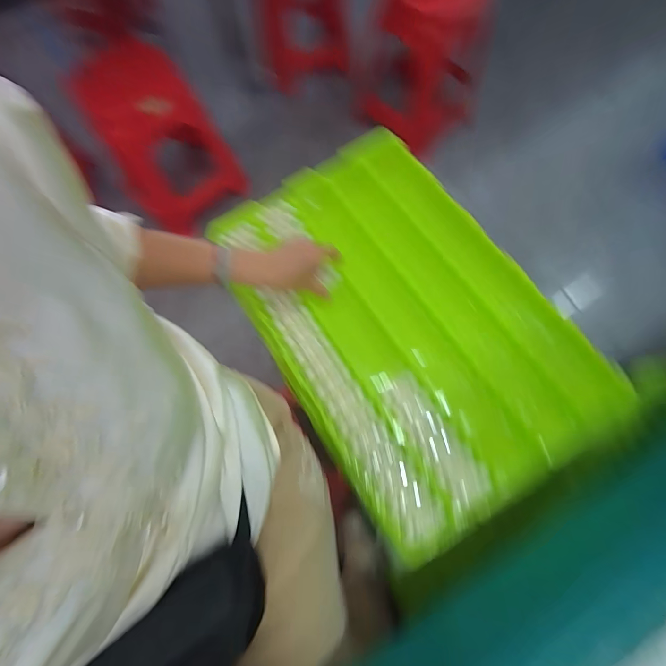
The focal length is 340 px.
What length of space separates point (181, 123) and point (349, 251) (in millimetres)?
829

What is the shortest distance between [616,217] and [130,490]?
1.827m

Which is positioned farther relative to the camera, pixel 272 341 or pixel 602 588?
pixel 272 341

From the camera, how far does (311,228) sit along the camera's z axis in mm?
617

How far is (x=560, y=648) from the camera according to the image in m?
0.243

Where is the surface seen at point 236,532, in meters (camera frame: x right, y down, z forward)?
(-0.093, 0.193, 0.331)

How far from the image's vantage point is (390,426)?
0.494 m

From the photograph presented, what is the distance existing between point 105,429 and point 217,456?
150 mm

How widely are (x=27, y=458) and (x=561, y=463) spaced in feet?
1.821

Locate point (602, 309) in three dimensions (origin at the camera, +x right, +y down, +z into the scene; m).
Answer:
(1.250, -0.108, 1.583)

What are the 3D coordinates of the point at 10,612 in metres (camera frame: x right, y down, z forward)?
(-0.158, 0.137, 0.168)

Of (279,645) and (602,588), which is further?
(279,645)

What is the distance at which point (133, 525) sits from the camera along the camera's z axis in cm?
21.4

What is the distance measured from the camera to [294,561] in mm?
369

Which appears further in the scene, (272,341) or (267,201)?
(267,201)

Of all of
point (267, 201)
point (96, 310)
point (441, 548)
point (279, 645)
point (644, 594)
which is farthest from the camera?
point (267, 201)

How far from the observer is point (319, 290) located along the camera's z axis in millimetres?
508

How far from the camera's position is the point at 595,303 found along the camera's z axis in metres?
1.586

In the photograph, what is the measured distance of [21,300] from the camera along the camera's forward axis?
0.162 metres

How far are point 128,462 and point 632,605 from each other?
1.193 feet

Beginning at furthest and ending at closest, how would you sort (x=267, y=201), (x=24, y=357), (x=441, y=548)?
1. (x=267, y=201)
2. (x=441, y=548)
3. (x=24, y=357)

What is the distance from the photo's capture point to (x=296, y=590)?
1.180ft

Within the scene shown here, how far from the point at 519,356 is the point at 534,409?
78 millimetres
